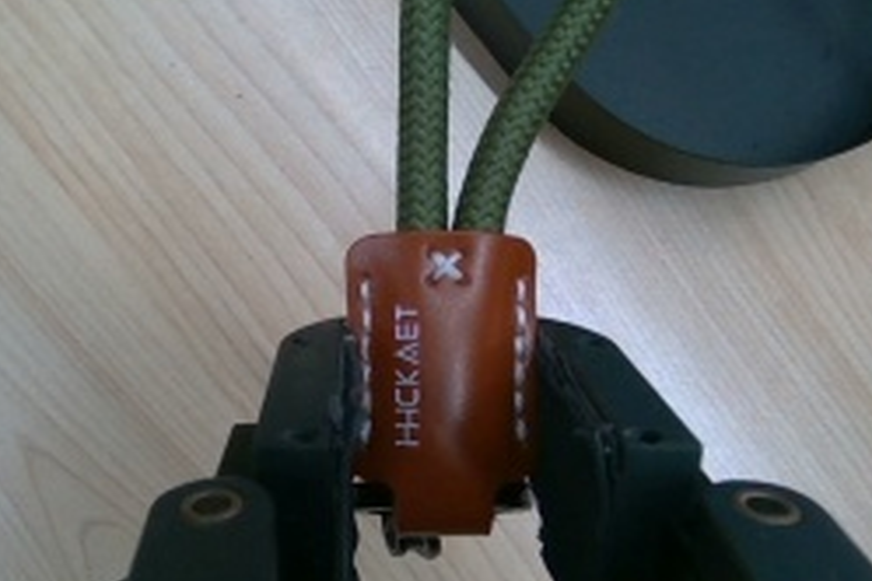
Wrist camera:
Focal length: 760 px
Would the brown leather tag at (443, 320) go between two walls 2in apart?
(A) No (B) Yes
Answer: B
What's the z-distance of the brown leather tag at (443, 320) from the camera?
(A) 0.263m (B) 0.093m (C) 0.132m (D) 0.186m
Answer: B
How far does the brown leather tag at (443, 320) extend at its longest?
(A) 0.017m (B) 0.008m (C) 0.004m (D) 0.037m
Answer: D
